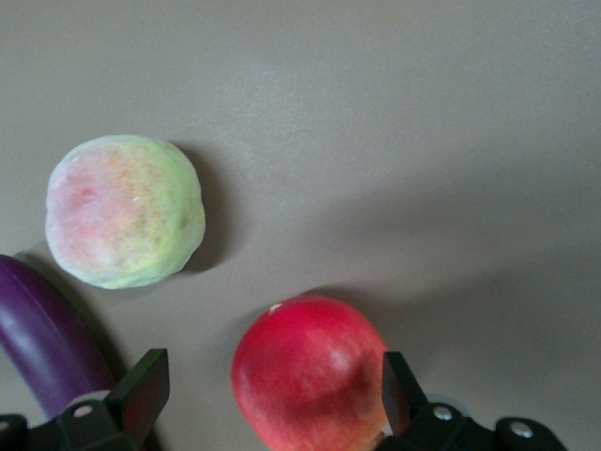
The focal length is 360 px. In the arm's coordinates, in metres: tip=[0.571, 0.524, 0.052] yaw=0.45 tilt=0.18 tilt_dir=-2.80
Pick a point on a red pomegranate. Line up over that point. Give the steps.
Red pomegranate: pixel (309, 375)
Where the gripper would land: (278, 359)
Gap right in the image: about 0.016 m
Gap up in the image: about 0.000 m
Image right, in the arm's axes = (cos(yaw), sin(yaw)) = (cos(0.45), sin(0.45)) = (0.900, 0.435)
Image up, in the arm's axes = (-sin(yaw), cos(yaw)) = (-0.435, 0.900)
Move = gap right * image right + gap up * image up = 0.016 * (0.900, 0.435) + 0.000 * (-0.435, 0.900) = (0.014, 0.007) m
Target = tip + move = (0.571, 0.524) + (0.014, 0.007) = (0.585, 0.531) m
Length of the move = sqrt(0.014^2 + 0.007^2) = 0.016 m
Lined up to begin with (within 0.02 m)? 0.016 < 0.02, so yes
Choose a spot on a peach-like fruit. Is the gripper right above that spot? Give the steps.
Peach-like fruit: pixel (125, 211)
Where the gripper would land: (278, 359)
Gap right in the image: about -0.065 m
Gap up in the image: about 0.067 m
Image right, in the arm's axes = (cos(yaw), sin(yaw)) = (cos(0.45), sin(0.45)) = (0.900, 0.435)
Image up, in the arm's axes = (-sin(yaw), cos(yaw)) = (-0.435, 0.900)
Move = gap right * image right + gap up * image up = -0.065 * (0.900, 0.435) + 0.067 * (-0.435, 0.900) = (-0.088, 0.032) m
Target = tip + move = (0.571, 0.524) + (-0.088, 0.032) = (0.483, 0.556) m
Length of the move = sqrt((-0.088)^2 + 0.032^2) = 0.094 m
Lined up (within 0.02 m)? 0.094 >= 0.02, so no
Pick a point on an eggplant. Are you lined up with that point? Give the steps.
Eggplant: pixel (42, 343)
Where the gripper would land: (278, 359)
Gap right in the image: about -0.147 m
Gap up in the image: about -0.011 m (measured parallel to the ground, though from here the point appears above the landing spot)
Image right, in the arm's axes = (cos(yaw), sin(yaw)) = (cos(0.45), sin(0.45)) = (0.900, 0.435)
Image up, in the arm's axes = (-sin(yaw), cos(yaw)) = (-0.435, 0.900)
Move = gap right * image right + gap up * image up = -0.147 * (0.900, 0.435) + (-0.011) * (-0.435, 0.900) = (-0.128, -0.074) m
Target = tip + move = (0.571, 0.524) + (-0.128, -0.074) = (0.443, 0.450) m
Length of the move = sqrt((-0.128)^2 + (-0.074)^2) = 0.148 m
Lined up (within 0.02 m)? 0.148 >= 0.02, so no
